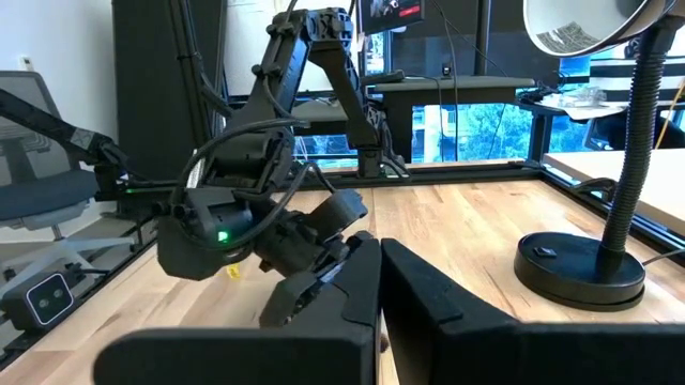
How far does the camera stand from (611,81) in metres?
2.04

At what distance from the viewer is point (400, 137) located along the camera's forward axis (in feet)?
3.71

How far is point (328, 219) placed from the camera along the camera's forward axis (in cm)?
33.3

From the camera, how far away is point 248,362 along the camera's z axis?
36 millimetres

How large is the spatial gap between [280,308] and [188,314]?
174mm

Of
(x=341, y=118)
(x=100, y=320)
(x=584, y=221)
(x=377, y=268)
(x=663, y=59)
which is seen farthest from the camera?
(x=341, y=118)

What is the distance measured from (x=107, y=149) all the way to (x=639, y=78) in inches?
37.87

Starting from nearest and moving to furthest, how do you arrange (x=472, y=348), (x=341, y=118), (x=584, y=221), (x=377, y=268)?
(x=472, y=348), (x=377, y=268), (x=584, y=221), (x=341, y=118)

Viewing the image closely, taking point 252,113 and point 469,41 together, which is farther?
point 469,41

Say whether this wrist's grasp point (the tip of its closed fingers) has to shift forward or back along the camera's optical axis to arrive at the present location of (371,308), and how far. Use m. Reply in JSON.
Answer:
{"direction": "back", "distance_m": 0.046}

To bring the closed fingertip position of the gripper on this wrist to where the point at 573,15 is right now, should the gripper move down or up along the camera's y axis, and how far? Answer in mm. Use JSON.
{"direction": "up", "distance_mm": 190}

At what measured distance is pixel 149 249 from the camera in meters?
0.55

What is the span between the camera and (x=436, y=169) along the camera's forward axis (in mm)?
838

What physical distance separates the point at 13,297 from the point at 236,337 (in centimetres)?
46.0

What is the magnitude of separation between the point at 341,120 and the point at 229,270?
0.71m

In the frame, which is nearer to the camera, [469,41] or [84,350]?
[84,350]

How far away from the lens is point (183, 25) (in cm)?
67.3

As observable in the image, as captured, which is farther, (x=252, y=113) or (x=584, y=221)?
(x=584, y=221)

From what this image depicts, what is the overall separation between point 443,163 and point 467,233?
407 mm

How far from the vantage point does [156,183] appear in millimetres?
830

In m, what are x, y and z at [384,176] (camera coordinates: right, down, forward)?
(0.081, -0.039, 0.777)

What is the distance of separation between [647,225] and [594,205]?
0.09 metres

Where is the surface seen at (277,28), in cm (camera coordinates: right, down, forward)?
(-8.6, -20.0, 41.7)

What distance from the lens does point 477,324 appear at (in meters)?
0.06

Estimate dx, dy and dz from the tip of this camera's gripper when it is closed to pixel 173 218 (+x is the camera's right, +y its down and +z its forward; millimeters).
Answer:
(-151, 1, 168)

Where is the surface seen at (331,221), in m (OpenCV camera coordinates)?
(-0.017, 0.026, 0.332)

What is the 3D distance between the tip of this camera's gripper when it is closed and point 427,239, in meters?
0.43
